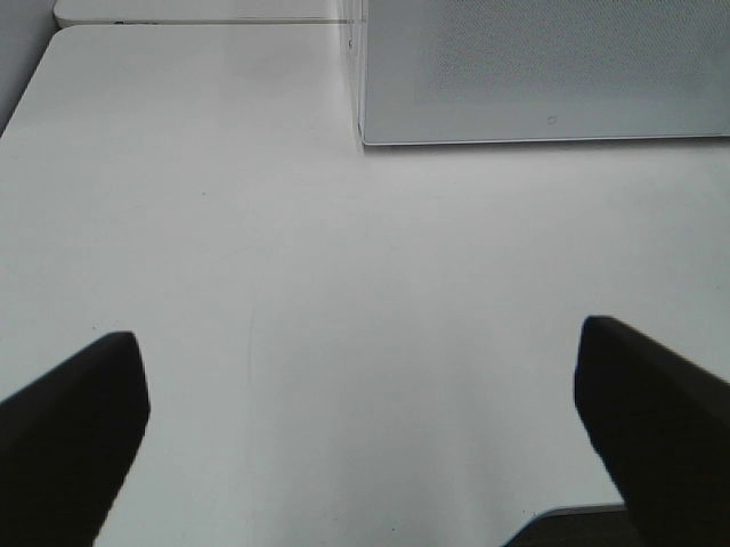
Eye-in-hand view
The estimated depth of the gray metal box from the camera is 48.1cm.
